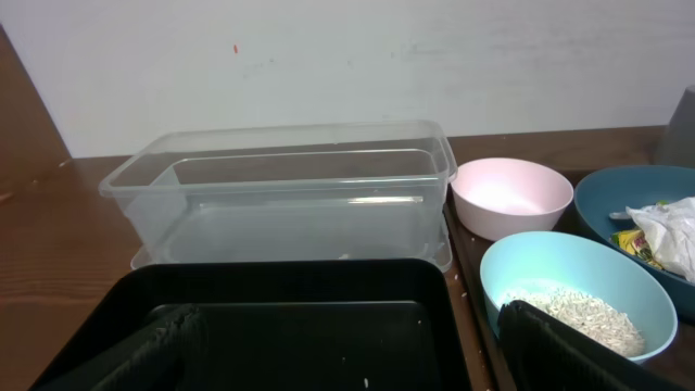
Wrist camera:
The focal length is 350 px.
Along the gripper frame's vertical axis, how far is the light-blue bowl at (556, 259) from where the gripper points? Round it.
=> It's 4 inches down.
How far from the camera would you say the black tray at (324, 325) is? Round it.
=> Roughly 11 inches.
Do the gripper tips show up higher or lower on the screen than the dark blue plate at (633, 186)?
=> In the photo, the gripper tips appear lower than the dark blue plate at (633, 186).
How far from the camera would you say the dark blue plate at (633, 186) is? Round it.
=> Roughly 15 inches.
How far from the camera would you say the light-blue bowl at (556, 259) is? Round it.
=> Roughly 12 inches.
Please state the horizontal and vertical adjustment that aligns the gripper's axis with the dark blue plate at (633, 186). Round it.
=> The gripper should go 12 inches right and 3 inches down.
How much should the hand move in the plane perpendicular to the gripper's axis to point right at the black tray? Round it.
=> 1 inch left / 6 inches down.
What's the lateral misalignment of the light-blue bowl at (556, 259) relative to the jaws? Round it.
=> 7 inches right.
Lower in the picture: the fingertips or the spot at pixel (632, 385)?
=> In the picture, the spot at pixel (632, 385) appears lower than the fingertips.
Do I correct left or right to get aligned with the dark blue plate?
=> Right.
